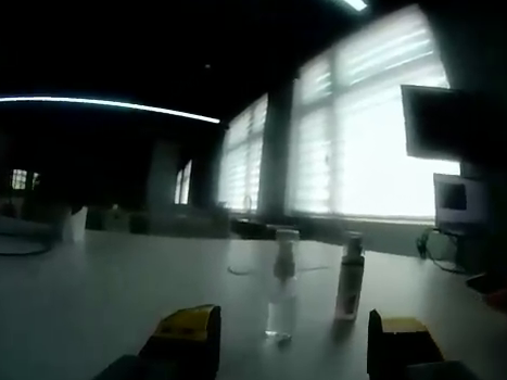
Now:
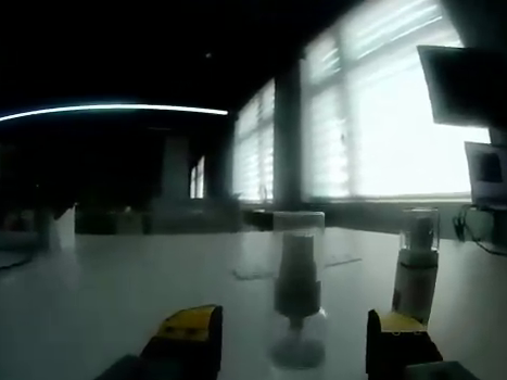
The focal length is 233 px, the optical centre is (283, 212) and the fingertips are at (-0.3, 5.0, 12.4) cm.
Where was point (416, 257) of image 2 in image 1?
[351, 261]
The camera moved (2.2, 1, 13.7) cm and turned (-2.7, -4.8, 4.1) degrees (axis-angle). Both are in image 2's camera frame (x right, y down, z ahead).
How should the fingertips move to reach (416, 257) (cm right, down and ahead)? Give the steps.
Match in image 1: (351, 261)
Lens distortion: too large to triangulate
Estimated depth ≈ 14.0 cm
Right of the camera ≈ 9.2 cm
Down from the camera ≈ 3.2 cm
From the fingertips = (right, down, depth) − fingertips = (9.2, 3.2, 14.0) − (-0.3, 5.0, 12.4) = (9.5, -1.8, 1.6) cm
Between the fingers? no
